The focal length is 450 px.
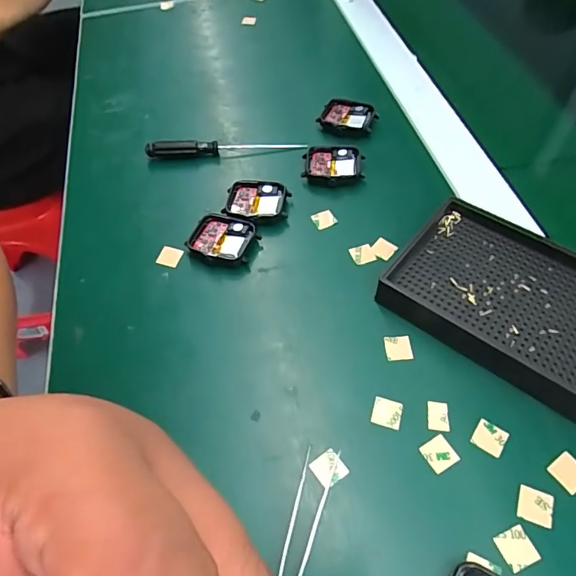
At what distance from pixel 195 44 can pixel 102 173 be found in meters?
0.23

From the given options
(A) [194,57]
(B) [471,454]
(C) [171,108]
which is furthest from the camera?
(A) [194,57]

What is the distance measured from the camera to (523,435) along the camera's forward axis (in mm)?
238

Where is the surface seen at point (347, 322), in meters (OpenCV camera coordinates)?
(0.038, 0.022, 0.286)

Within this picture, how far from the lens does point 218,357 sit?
276 millimetres

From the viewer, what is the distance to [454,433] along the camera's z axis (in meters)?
0.24

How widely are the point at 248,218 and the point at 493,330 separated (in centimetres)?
17.7

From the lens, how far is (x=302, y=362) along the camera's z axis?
272 mm

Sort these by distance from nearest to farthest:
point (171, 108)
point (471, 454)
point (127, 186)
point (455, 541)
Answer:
point (455, 541), point (471, 454), point (127, 186), point (171, 108)

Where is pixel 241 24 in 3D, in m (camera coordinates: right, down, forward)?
(-0.053, -0.301, 0.514)

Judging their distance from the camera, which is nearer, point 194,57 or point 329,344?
point 329,344

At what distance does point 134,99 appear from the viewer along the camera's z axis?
0.45 metres

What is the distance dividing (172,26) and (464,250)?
448mm

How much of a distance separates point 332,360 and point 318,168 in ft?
0.54

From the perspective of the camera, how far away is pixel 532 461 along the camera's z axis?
23.1 centimetres

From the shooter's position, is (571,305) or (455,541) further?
(571,305)

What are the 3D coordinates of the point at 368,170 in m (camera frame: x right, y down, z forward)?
(0.066, -0.096, 0.366)

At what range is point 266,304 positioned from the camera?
0.978 ft

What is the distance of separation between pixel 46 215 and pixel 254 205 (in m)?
0.65

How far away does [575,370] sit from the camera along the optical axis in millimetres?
243

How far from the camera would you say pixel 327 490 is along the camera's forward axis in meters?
0.23

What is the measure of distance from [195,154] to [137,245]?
0.10 m

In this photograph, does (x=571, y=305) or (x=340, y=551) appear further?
(x=571, y=305)
